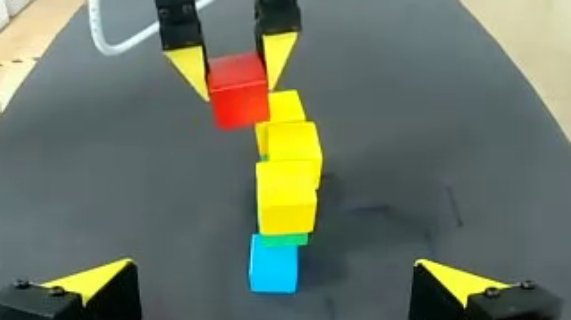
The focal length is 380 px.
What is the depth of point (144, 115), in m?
0.374
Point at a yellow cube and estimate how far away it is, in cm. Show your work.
Location: (287, 195)
Edges: (286, 161), (286, 233)
Apparent size = 233 - 161 = 72 px
True size ~ 3.9 cm
Distance from the camera = focal length * true size / apparent size = 380 * 3.9 / 72 = 20.6 cm
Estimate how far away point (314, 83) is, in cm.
41.3
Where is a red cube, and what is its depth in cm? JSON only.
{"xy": [238, 93], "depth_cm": 20.0}
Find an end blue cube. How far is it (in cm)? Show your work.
Location: (271, 263)
Edges: (249, 263), (298, 263)
Apparent size = 298 - 249 = 49 px
True size ~ 3.0 cm
Distance from the camera = focal length * true size / apparent size = 380 * 3.0 / 49 = 23.3 cm
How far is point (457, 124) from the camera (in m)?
0.365
